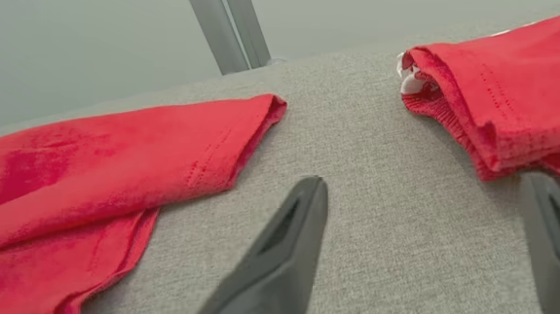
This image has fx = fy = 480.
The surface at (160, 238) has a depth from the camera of 24.7 centimetres.
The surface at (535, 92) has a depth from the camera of 18.7 centimetres.
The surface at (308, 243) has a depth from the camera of 9.5 centimetres.
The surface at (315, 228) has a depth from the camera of 9.9 centimetres.
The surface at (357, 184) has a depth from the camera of 23.7 centimetres.
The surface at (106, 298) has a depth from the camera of 22.6 centimetres.
